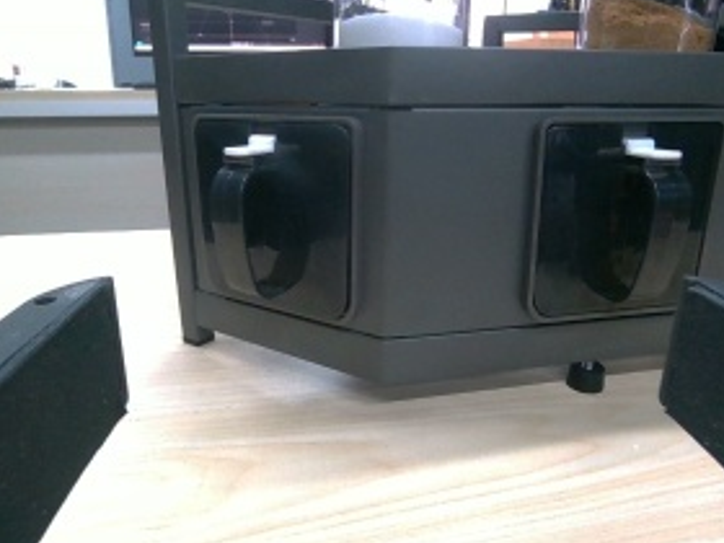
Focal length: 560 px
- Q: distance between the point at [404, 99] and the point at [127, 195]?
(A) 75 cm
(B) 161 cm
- B
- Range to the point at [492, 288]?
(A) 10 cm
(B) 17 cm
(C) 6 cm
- B
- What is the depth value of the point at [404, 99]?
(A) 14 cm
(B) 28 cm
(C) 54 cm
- A
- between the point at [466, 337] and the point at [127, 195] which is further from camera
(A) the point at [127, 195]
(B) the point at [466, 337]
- A
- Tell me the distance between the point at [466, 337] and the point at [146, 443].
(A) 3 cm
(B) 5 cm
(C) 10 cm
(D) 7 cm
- C
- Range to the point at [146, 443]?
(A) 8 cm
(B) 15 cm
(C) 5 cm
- B
